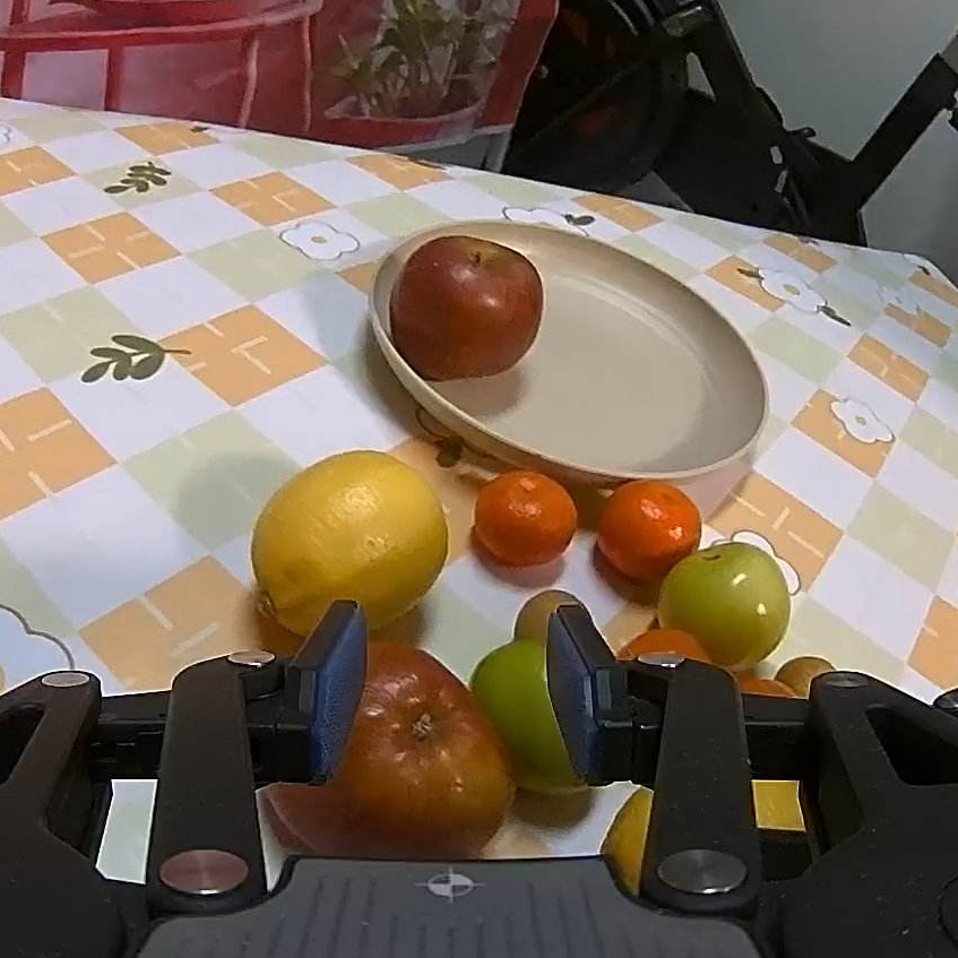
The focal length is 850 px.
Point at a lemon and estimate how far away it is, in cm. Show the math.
Pixel: (352, 542)
Edges: (251, 563), (447, 525)
Size in the image = √((447 − 251)² + (563 − 525)²) = 200 px
Real size ≈ 6.1 cm
Distance from the camera = focal length × real size / size in the image = 850 × 6.1 / 200 = 25.9 cm
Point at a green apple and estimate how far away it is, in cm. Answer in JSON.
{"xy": [521, 717], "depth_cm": 21.9}
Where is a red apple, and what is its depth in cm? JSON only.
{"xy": [420, 751], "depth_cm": 18.6}
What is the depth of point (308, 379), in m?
0.36
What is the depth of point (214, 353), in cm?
35.9
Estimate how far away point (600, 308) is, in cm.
45.0
